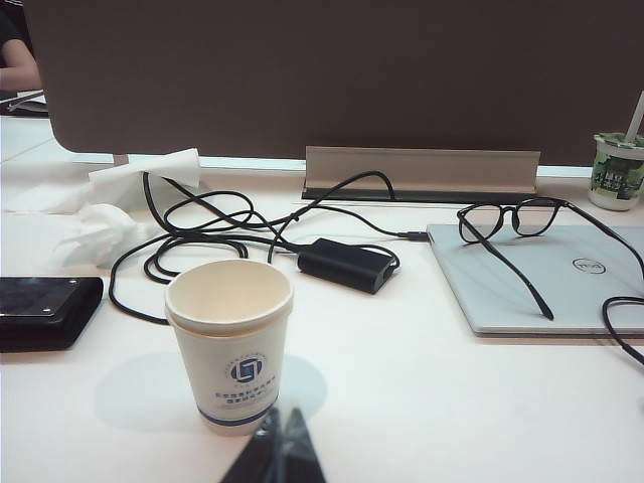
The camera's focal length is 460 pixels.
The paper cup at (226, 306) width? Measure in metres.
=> about 0.061m
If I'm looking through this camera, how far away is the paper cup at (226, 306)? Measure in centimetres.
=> about 30.7cm
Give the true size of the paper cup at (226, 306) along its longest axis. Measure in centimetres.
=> about 10.3cm
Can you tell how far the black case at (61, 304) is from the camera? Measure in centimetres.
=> about 37.1cm
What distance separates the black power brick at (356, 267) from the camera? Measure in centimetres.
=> about 45.1cm
